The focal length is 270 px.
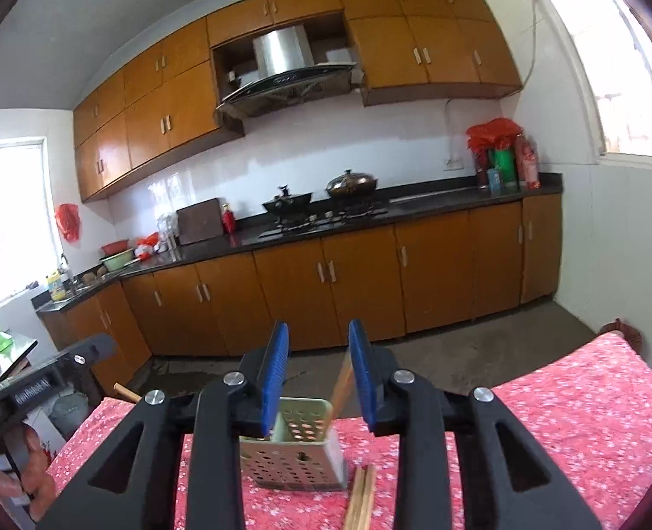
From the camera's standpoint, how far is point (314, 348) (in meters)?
1.565

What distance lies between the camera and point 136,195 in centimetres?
194.1

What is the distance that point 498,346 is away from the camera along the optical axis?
1.216 m

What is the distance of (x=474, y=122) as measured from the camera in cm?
156.3

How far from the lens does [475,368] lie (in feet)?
3.723

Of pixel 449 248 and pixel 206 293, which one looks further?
pixel 206 293

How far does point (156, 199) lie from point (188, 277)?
101.8 cm

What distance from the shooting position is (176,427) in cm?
6.6

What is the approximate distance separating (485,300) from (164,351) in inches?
89.14

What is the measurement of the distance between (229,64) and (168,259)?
1.512 m

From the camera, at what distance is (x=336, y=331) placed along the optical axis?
1.510 metres

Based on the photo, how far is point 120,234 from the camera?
207.4 cm

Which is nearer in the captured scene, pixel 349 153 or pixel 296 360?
pixel 296 360

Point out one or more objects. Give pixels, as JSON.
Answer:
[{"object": "red floral cloth", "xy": [579, 412]}]

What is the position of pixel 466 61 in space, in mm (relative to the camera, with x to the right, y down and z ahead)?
(894, -1261, 1127)

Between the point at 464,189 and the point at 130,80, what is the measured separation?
2658 mm

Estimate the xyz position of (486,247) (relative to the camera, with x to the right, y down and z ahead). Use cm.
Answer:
(89.3, -9.2, 128.5)

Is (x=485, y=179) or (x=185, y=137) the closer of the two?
(x=185, y=137)
